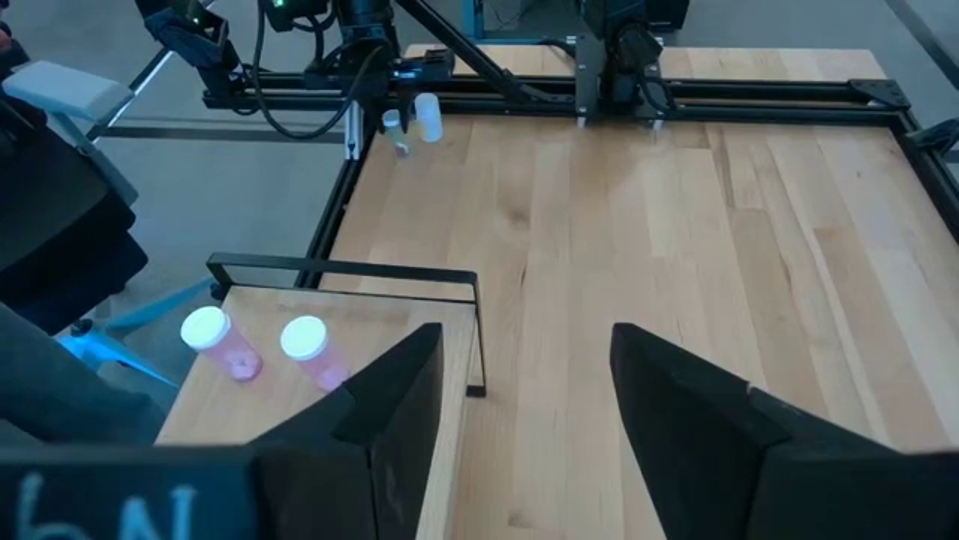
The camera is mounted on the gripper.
What is the current distance between the fingertips and the bottle cap at <304, 338>?
0.208 m
